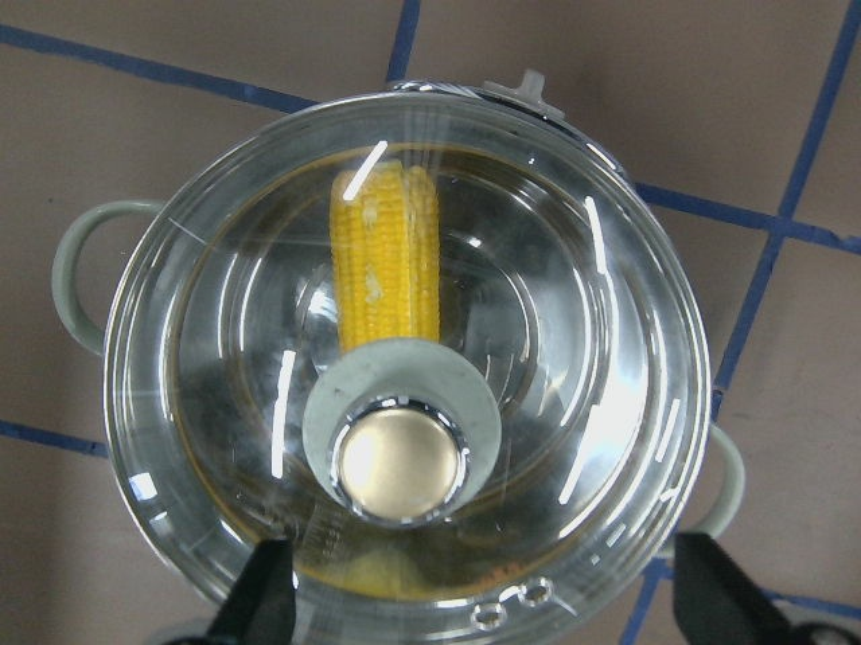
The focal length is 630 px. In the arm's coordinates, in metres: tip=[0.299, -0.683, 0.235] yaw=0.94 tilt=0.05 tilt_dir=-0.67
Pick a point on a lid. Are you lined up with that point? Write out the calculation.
Lid: pixel (486, 470)
Going straight down, the gripper lands at: (470, 485)
Gap right in the picture ≈ 0.007 m
Gap up in the picture ≈ -0.005 m (as if seen from straight overhead; perspective puts the point's pixel above the landing spot)
Picture right, in the arm's axes = (cos(yaw), sin(yaw)) = (cos(0.94), sin(0.94)) = (0.590, 0.808)
Picture up, in the arm's axes = (-sin(yaw), cos(yaw)) = (-0.808, 0.590)
Move = gap right × picture right + gap up × picture up = 0.007 × (0.590, 0.808) + (-0.005) × (-0.808, 0.590) = (0.008, 0.003) m
New position = tip + move = (0.299, -0.683) + (0.008, 0.003) = (0.307, -0.680) m
Length of the move = √(0.008² + 0.003²) = 0.009 m
Lined up (within 0.02 m)? 0.009 < 0.02, so yes
